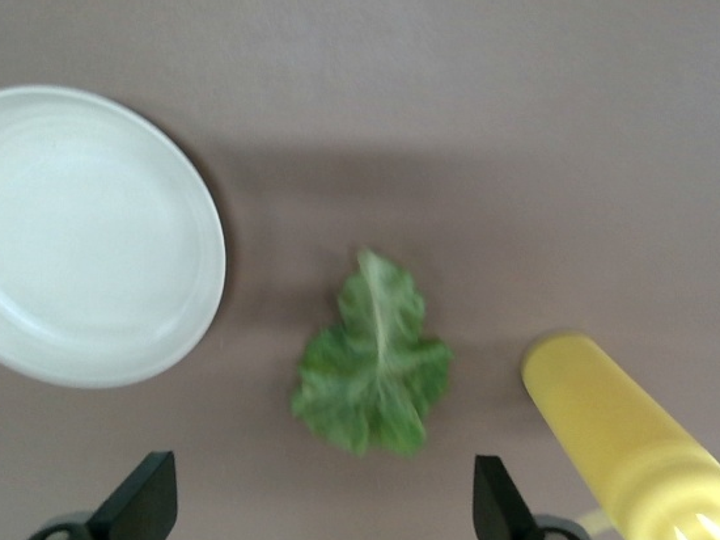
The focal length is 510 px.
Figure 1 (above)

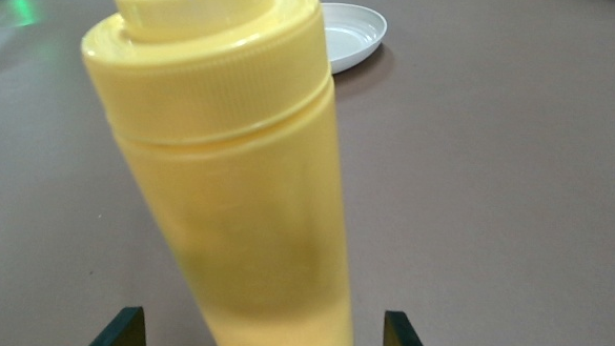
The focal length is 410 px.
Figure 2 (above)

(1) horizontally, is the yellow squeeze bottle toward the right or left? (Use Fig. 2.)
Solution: left
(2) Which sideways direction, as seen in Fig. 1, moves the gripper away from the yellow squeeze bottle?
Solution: left
